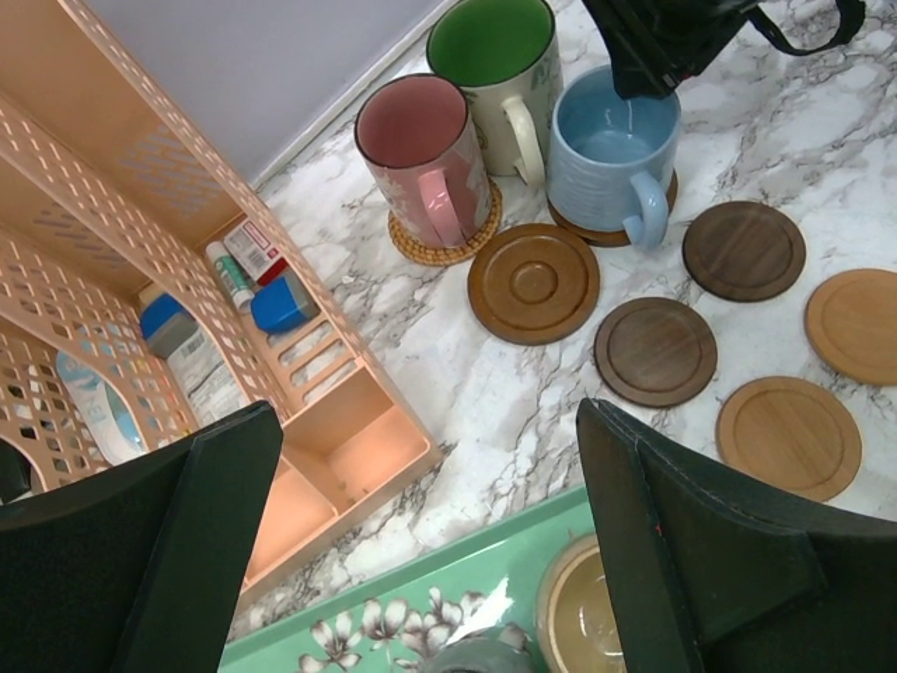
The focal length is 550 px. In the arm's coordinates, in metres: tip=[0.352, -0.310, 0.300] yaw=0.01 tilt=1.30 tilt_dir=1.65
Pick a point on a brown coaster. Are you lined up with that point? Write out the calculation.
Brown coaster: pixel (655, 347)
Where the gripper would land if lowered straight down: (521, 518)
Error right in the picture ≈ 0.108 m
Error up in the picture ≈ 0.123 m
Picture right, in the arm's axes = (cos(yaw), sin(yaw)) = (cos(0.01), sin(0.01)) = (1.000, 0.010)
Picture up, in the arm's axes = (-sin(yaw), cos(yaw)) = (-0.010, 1.000)
Move = error right · picture right + error up · picture up = 0.108 · (1.000, 0.010) + 0.123 · (-0.010, 1.000) = (0.107, 0.124) m
New position = tip + move = (0.352, -0.310) + (0.107, 0.124) = (0.459, -0.186) m
Length of the move = √(0.107² + 0.124²) = 0.164 m
Lined up (within 0.02 m)? 0.164 ≥ 0.02, so no
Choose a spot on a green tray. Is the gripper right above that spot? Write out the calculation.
Green tray: pixel (478, 582)
Where the gripper would land if lowered straight down: (521, 518)
Error right in the picture ≈ -0.033 m
Error up in the picture ≈ -0.042 m
Picture right, in the arm's axes = (cos(yaw), sin(yaw)) = (cos(0.01), sin(0.01)) = (1.000, 0.010)
Picture up, in the arm's axes = (-sin(yaw), cos(yaw)) = (-0.010, 1.000)
Move = error right · picture right + error up · picture up = -0.033 · (1.000, 0.010) + (-0.042) · (-0.010, 1.000) = (-0.033, -0.042) m
New position = tip + move = (0.352, -0.310) + (-0.033, -0.042) = (0.319, -0.352) m
Length of the move = √((-0.033)² + (-0.042)²) = 0.053 m
Lined up (within 0.02 m)? 0.053 ≥ 0.02, so no
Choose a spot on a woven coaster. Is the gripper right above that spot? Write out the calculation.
Woven coaster: pixel (428, 255)
Where the gripper would land if lowered straight down: (521, 518)
Error right in the picture ≈ -0.072 m
Error up in the picture ≈ 0.227 m
Picture right, in the arm's axes = (cos(yaw), sin(yaw)) = (cos(0.01), sin(0.01)) = (1.000, 0.010)
Picture up, in the arm's axes = (-sin(yaw), cos(yaw)) = (-0.010, 1.000)
Move = error right · picture right + error up · picture up = -0.072 · (1.000, 0.010) + 0.227 · (-0.010, 1.000) = (-0.074, 0.226) m
New position = tip + move = (0.352, -0.310) + (-0.074, 0.226) = (0.278, -0.084) m
Length of the move = √((-0.074)² + 0.226²) = 0.238 m
Lined up (within 0.02 m)? 0.238 ≥ 0.02, so no
